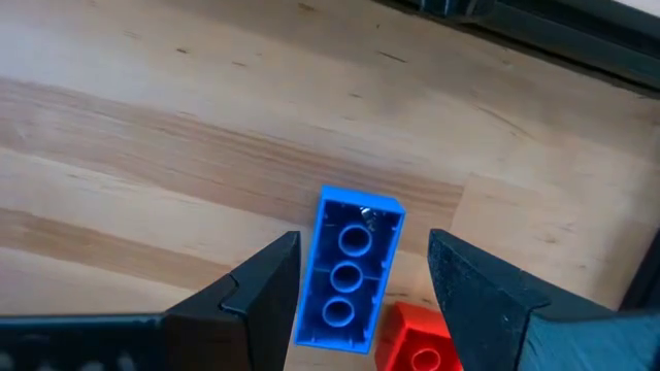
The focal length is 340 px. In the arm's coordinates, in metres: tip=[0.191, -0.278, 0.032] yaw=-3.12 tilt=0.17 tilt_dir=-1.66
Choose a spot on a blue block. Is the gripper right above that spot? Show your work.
Blue block: pixel (349, 270)
Where the gripper would land: (363, 228)
Error right in the image ≈ -0.005 m
Error up in the image ≈ -0.018 m
Image right, in the arm's axes = (cos(yaw), sin(yaw)) = (cos(-3.12), sin(-3.12)) = (-1.000, -0.022)
Image up, in the arm's axes = (-sin(yaw), cos(yaw)) = (0.022, -1.000)
Move = error right × image right + error up × image up = -0.005 × (-1.000, -0.022) + (-0.018) × (0.022, -1.000) = (0.005, 0.018) m
Goal = tip + move = (0.191, -0.278) + (0.005, 0.018) = (0.196, -0.260) m
Length of the move = √(0.005² + 0.018²) = 0.019 m
Lined up (within 0.02 m)? 0.019 < 0.02, so yes
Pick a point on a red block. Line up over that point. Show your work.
Red block: pixel (419, 345)
Where the gripper would land: (363, 228)
Error right in the image ≈ 0.027 m
Error up in the image ≈ -0.059 m
Image right, in the arm's axes = (cos(yaw), sin(yaw)) = (cos(-3.12), sin(-3.12)) = (-1.000, -0.022)
Image up, in the arm's axes = (-sin(yaw), cos(yaw)) = (0.022, -1.000)
Move = error right × image right + error up × image up = 0.027 × (-1.000, -0.022) + (-0.059) × (0.022, -1.000) = (-0.028, 0.058) m
Goal = tip + move = (0.191, -0.278) + (-0.028, 0.058) = (0.163, -0.220) m
Length of the move = √((-0.028)² + 0.058²) = 0.064 m
Already lined up (within 0.02 m)? 0.064 ≥ 0.02, so no
